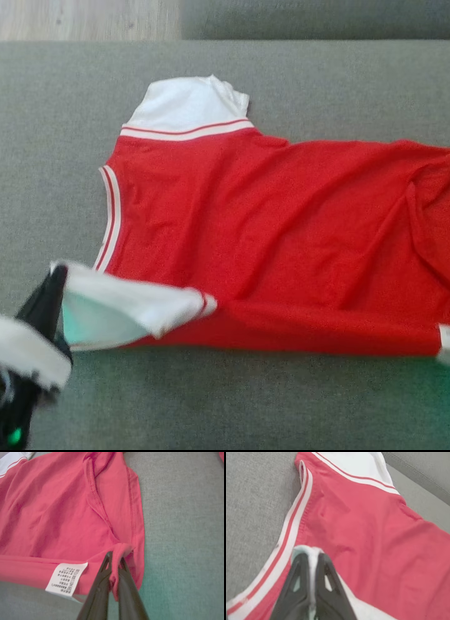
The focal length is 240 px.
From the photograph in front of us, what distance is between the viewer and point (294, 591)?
0.268 ft

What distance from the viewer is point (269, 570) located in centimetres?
18.1

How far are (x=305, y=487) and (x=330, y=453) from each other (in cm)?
9.1

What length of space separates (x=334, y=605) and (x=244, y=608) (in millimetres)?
106

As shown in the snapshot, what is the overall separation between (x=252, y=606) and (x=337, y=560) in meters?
0.09

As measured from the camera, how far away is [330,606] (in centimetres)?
7.6

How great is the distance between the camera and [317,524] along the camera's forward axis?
0.748 feet

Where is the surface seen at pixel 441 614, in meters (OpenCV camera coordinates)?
(0.120, 0.092, 0.286)

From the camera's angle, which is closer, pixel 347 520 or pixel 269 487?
pixel 269 487

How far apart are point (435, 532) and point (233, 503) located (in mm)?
280

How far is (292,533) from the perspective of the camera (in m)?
0.21

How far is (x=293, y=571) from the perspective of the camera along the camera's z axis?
0.09 metres

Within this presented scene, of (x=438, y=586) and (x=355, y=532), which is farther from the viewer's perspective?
(x=438, y=586)

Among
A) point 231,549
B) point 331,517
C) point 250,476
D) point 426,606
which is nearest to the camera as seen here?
point 231,549

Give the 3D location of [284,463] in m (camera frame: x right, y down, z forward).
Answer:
(-0.059, -0.079, 0.254)

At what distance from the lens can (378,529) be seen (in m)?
0.27

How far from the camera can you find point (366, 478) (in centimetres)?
31.9

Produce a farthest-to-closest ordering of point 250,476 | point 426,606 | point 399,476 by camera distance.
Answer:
point 399,476, point 426,606, point 250,476

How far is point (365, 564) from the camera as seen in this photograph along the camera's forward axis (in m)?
0.24

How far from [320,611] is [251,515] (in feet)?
0.47

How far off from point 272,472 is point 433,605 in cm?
23.5

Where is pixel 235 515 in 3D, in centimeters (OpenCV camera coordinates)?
(-8.4, -1.7, 18.6)

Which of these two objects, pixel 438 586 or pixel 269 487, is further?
pixel 438 586
